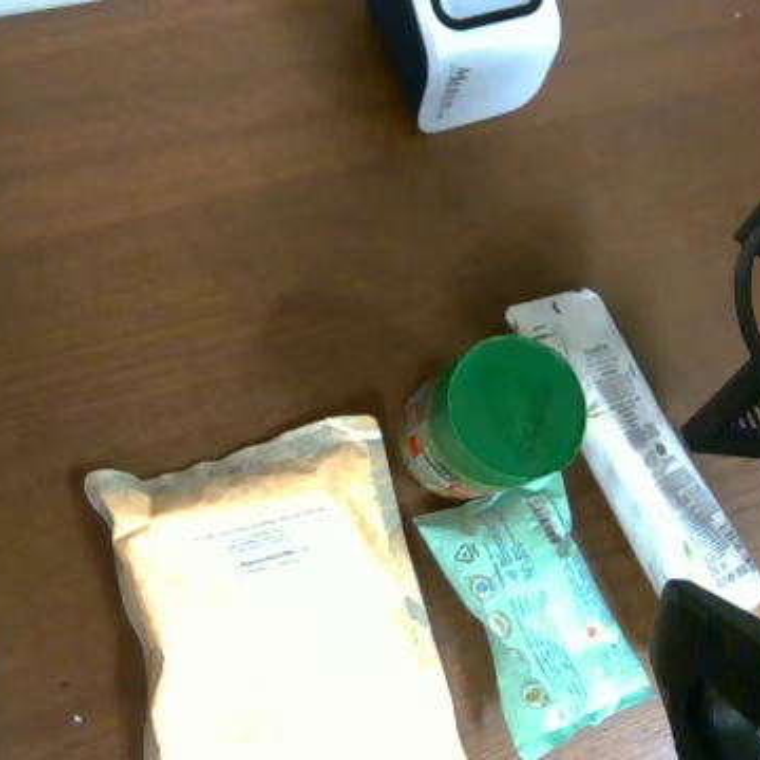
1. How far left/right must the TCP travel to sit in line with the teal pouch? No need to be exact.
12 centimeters to the right
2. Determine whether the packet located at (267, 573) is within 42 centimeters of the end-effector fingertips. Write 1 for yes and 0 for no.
1
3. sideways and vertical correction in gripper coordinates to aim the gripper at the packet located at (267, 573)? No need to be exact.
2 centimeters to the left, 15 centimeters down
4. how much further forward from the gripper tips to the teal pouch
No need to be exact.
roughly 16 centimeters
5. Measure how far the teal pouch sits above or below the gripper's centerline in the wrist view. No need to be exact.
20 centimeters down
